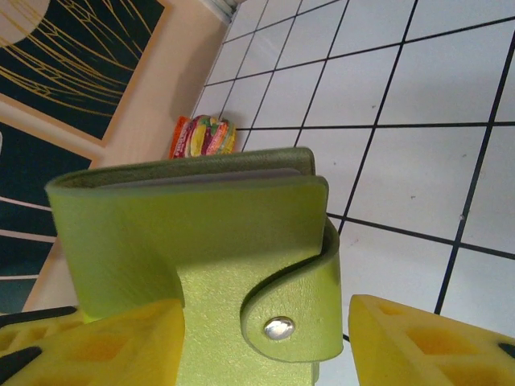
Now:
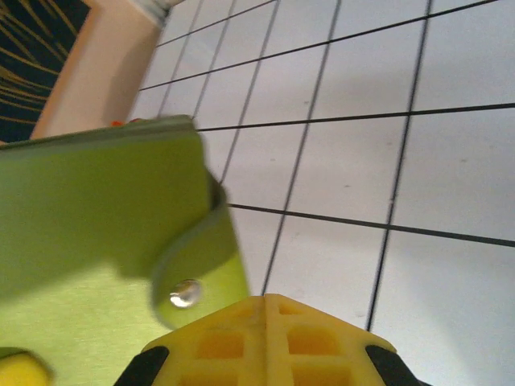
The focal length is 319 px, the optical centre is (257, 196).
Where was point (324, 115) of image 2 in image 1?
[393, 121]
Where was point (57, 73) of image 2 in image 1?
[132, 70]
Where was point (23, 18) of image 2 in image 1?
[107, 20]
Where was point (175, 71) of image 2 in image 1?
[239, 69]
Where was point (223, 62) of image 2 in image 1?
[288, 61]
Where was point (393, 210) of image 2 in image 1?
[463, 226]
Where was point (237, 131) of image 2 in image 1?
[300, 132]
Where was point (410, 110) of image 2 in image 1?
[492, 120]
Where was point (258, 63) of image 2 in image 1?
[325, 63]
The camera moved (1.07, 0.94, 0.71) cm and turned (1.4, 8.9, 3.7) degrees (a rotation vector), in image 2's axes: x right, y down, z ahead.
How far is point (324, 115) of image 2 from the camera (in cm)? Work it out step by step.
Same point in image 1: (393, 121)
Lens distortion: small
Corrected for the turn = (393, 121) rotated by (-1.4, -8.9, -3.7) degrees = (333, 126)
Disparity in y = 126 - 115 = 11 px
Pixels from centre = 126 - 196 = -70 px
Depth = (focal length · move down - pixels from centre · move ahead) / disparity = (319 · 0.94 - (-70) · 0.71) / 11 = (299.86 - (-49.7)) / 11 = 349.56 / 11 = 31.8 cm
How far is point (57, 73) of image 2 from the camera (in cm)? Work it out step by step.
Same point in image 1: (132, 70)
Lens distortion: small
Corrected for the turn = (132, 70) rotated by (-1.4, -8.9, -3.7) degrees = (64, 80)
Disparity in x = 64 - 57 = 7 px, too small to triangulate
Estimated depth ≈ 58.1 cm
